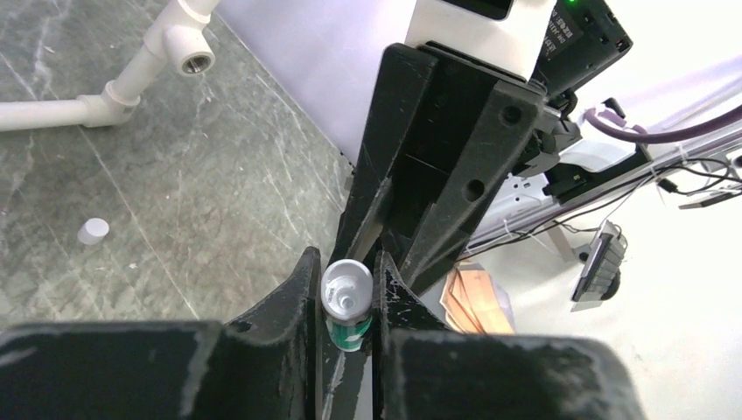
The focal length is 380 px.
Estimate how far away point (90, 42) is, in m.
0.464
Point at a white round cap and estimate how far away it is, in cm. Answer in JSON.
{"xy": [94, 231], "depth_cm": 35.4}
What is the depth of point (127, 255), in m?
0.386
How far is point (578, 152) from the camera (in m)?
0.418
